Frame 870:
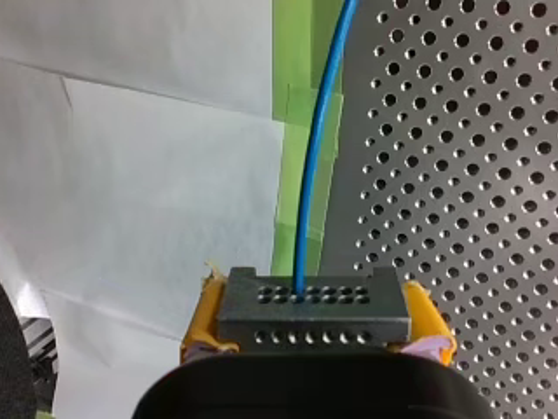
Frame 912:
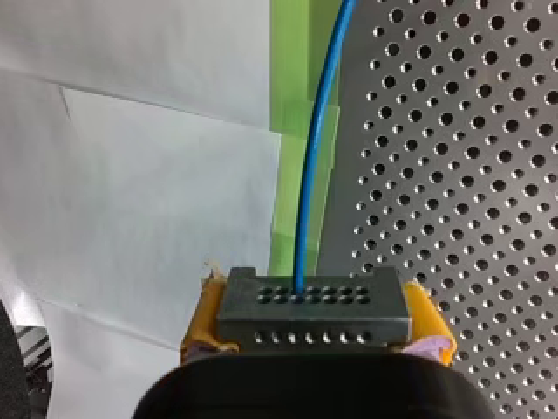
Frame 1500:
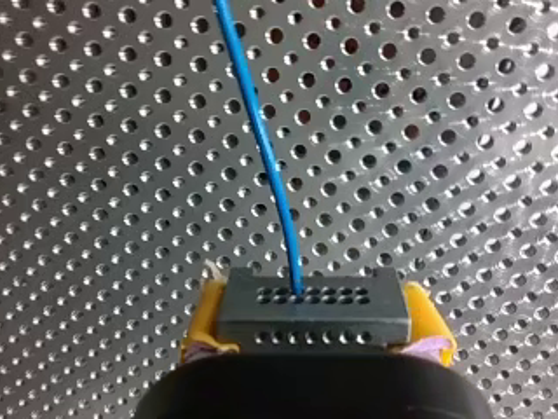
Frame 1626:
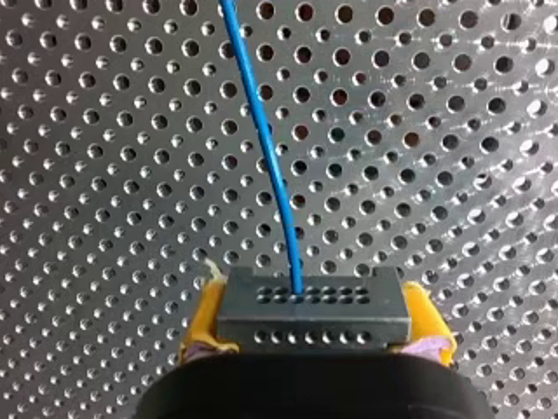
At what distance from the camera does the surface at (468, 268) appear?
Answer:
11.8 inches
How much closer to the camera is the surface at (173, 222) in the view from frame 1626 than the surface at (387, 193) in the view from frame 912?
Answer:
2.0 inches
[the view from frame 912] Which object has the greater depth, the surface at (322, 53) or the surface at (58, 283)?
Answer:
The surface at (58, 283)
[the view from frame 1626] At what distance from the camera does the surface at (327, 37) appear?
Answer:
10.8 inches
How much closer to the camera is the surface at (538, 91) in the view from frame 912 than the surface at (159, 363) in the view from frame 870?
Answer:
9.1 inches
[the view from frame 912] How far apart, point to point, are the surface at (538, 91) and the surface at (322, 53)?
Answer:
5.5 inches
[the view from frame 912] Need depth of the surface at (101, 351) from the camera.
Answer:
22.8 inches
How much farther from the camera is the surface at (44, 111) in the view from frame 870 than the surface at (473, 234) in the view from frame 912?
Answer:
4.2 inches
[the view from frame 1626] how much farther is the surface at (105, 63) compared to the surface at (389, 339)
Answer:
7.6 inches
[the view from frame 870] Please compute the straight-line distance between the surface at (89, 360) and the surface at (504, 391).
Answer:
17.4 inches
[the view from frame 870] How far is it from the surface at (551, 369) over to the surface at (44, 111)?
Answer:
18.3 inches
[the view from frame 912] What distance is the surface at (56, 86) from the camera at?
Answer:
17.8 inches
